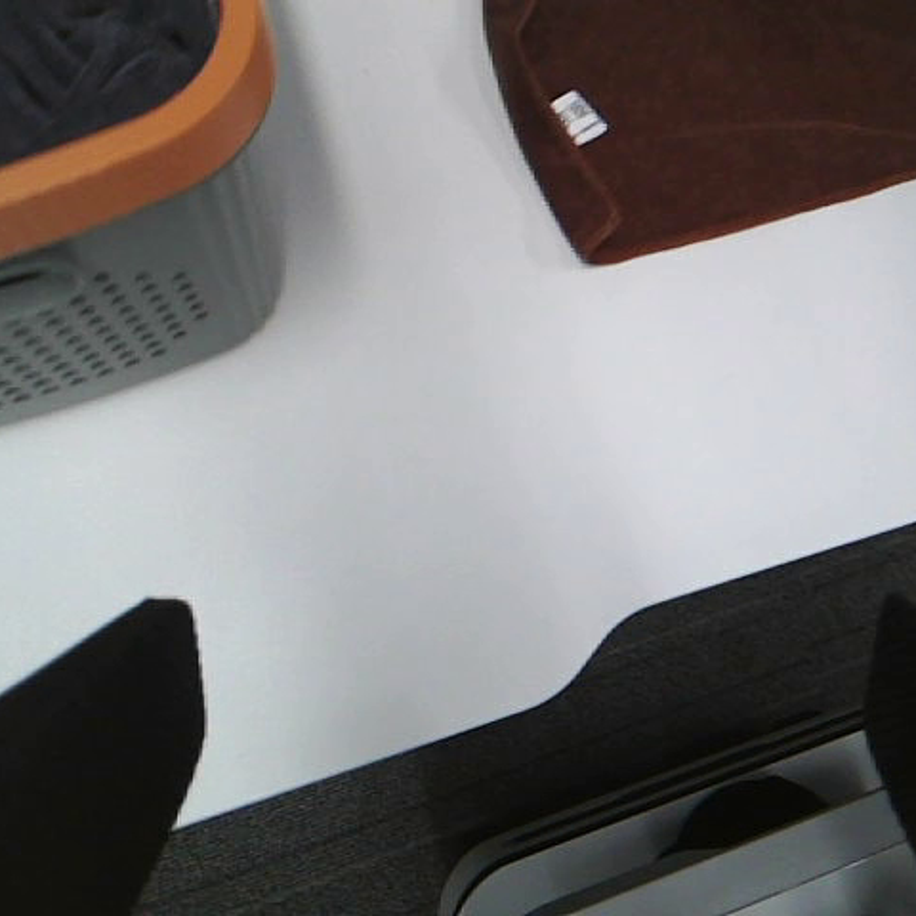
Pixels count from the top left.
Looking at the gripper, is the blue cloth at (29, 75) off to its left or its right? Horizontally, the blue cloth is offset from the gripper to the left.
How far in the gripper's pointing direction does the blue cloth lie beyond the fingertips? Ignoring sideways offset, the blue cloth is ahead of the fingertips along the tool axis by 26.0 cm.
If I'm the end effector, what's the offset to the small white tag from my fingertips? Expressed in the hand's own frame, the displacement to the small white tag is 3.0 cm right, 4.1 cm up and 39.3 cm forward.
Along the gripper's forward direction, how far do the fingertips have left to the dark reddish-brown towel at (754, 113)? The gripper's remaining advance to be level with the dark reddish-brown towel is 41.2 cm.
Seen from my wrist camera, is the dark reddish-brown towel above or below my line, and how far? The gripper's vertical error to the dark reddish-brown towel, expressed in its own frame, is 4.5 cm up.
